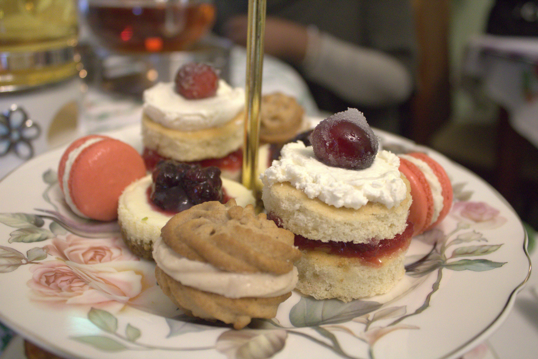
the strawberry jam layer near 355,248 depth estimate (metres): 0.220
depth to the point at 181,271 (metres): 0.192
distance the shortbread cookie near 225,262 to the point at 103,167 (metres): 0.095
more distant of the sugared cherry on cream near 345,141 / the pink macaron near 98,175: pink macaron
depth to the shortbread cookie near 225,262 (metres): 0.187
